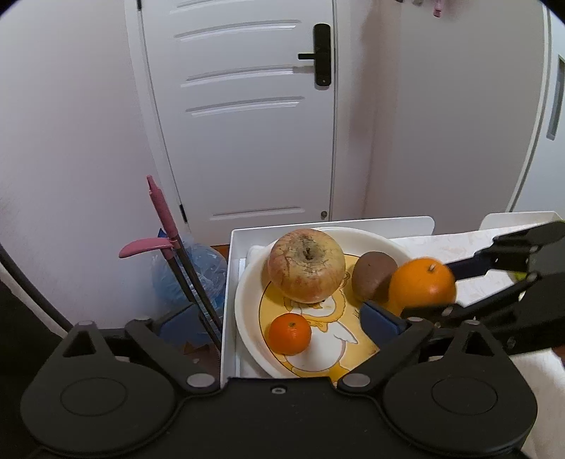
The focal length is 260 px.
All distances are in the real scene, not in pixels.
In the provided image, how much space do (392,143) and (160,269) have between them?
1018mm

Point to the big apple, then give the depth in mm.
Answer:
[305,270], 224 mm

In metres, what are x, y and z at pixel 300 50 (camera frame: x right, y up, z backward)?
(0.079, 0.763, -0.828)

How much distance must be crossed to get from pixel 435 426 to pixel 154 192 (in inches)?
15.88

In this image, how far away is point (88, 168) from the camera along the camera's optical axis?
0.593 metres

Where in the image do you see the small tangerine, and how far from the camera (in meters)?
(290, 334), 0.206 meters

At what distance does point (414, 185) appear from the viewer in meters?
0.824

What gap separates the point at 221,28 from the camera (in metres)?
0.740

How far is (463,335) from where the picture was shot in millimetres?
73

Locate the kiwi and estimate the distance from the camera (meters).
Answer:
(374, 277), 0.241 meters

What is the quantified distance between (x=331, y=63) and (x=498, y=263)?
3.346ft

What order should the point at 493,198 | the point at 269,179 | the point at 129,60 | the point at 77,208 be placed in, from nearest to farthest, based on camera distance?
the point at 493,198
the point at 77,208
the point at 129,60
the point at 269,179

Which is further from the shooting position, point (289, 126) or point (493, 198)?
point (289, 126)

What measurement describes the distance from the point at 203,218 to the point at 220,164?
0.318 meters

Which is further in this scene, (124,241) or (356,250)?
(124,241)

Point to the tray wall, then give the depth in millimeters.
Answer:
(228, 300), 230 millimeters

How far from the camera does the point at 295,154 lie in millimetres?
1142

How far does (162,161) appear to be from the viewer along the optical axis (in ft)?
3.551

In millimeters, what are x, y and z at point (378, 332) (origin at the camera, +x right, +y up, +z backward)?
(47, -41, -114)

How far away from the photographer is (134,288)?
0.852m

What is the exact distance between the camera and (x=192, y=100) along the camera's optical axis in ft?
3.049
